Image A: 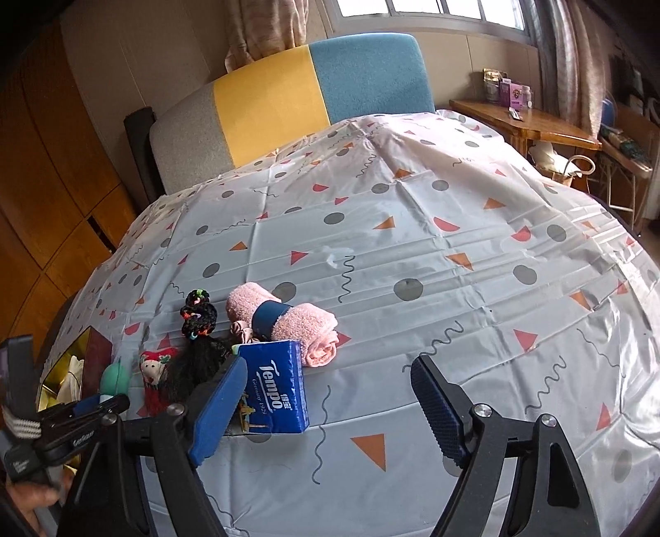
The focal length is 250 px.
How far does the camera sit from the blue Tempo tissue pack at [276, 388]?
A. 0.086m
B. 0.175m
B. 0.175m
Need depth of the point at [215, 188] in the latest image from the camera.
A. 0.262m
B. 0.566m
B. 0.566m
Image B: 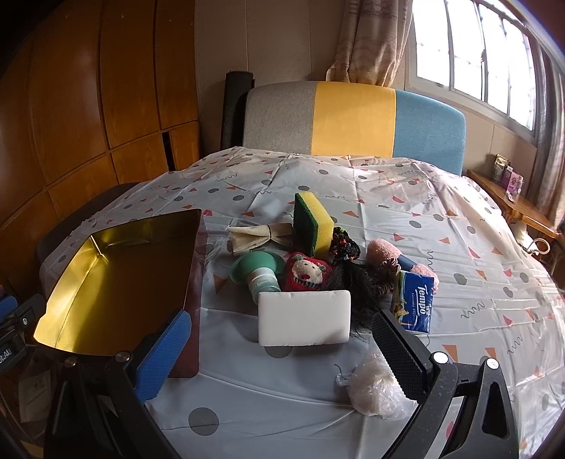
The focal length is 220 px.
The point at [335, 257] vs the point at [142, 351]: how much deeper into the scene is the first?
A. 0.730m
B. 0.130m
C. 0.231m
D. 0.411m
C. 0.231m
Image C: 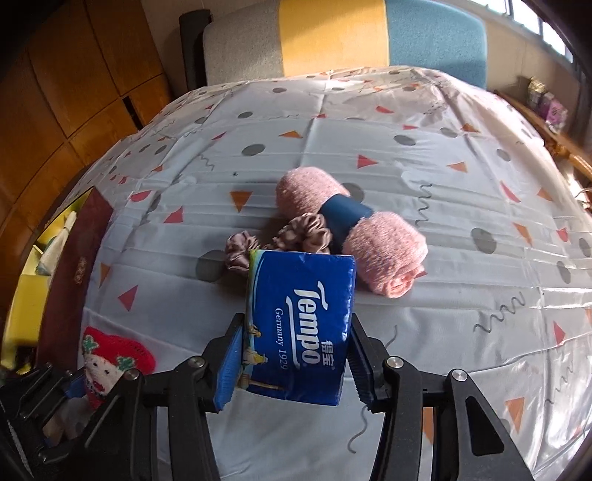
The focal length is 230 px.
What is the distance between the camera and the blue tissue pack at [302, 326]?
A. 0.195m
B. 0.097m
B. 0.097m
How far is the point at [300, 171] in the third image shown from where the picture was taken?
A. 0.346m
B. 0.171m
B. 0.171m
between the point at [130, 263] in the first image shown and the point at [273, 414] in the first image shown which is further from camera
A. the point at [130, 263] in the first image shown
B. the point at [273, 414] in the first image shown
A. the point at [130, 263] in the first image shown
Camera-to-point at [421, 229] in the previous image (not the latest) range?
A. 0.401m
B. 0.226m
A. 0.401m
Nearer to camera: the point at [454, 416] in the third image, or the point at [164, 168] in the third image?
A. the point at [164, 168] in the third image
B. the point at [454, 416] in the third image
B. the point at [454, 416] in the third image
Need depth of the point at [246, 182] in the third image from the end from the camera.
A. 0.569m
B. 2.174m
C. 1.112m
A. 0.569m
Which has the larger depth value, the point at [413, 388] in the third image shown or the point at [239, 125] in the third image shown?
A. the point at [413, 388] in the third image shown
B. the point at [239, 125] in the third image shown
B. the point at [239, 125] in the third image shown
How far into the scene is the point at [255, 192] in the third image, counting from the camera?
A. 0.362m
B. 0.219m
B. 0.219m
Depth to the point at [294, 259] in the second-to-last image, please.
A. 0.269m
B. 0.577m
A. 0.269m
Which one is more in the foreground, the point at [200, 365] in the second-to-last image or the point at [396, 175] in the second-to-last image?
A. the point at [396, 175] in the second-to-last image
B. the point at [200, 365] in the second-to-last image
B. the point at [200, 365] in the second-to-last image
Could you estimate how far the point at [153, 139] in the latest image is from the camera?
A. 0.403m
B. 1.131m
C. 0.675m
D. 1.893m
A. 0.403m
